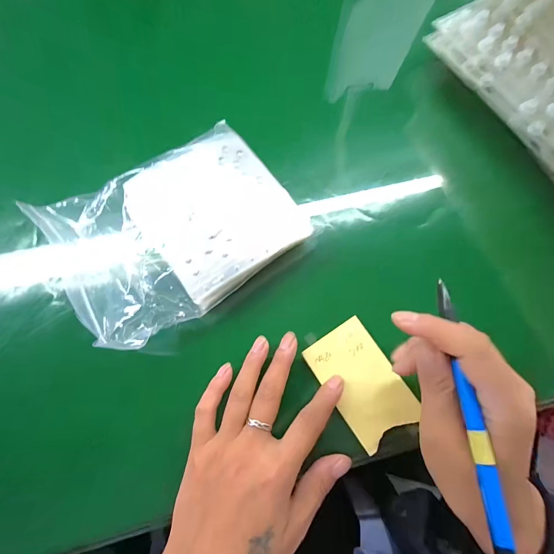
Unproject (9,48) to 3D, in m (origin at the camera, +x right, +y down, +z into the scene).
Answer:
(-0.806, -0.689, 0.925)

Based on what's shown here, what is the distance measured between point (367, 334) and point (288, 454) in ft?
0.36

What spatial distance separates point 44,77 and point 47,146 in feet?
0.71

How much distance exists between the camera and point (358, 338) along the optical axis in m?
0.25

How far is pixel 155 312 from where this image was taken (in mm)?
225

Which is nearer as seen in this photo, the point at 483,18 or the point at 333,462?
the point at 333,462

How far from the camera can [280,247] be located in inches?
9.65

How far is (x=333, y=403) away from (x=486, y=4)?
15.75 inches

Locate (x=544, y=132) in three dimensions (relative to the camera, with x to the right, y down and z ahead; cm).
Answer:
(24.1, -13.0, 27.7)

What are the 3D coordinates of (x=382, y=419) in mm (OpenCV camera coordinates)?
(81, 109, 235)

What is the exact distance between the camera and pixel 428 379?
0.18 m

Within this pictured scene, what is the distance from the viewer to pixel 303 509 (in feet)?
0.65

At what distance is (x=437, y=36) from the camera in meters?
0.31

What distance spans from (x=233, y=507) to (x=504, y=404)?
0.16 metres

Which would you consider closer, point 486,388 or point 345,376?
point 486,388

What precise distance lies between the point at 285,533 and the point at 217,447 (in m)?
0.06

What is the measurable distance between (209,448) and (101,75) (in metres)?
1.38

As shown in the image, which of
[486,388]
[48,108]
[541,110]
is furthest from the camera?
[48,108]

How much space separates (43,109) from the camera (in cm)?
104.3

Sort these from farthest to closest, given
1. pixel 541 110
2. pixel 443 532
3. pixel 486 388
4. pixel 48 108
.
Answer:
pixel 48 108 → pixel 541 110 → pixel 443 532 → pixel 486 388

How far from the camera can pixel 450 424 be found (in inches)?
6.66

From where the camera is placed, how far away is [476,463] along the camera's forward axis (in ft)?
0.52

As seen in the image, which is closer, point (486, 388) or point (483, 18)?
point (486, 388)
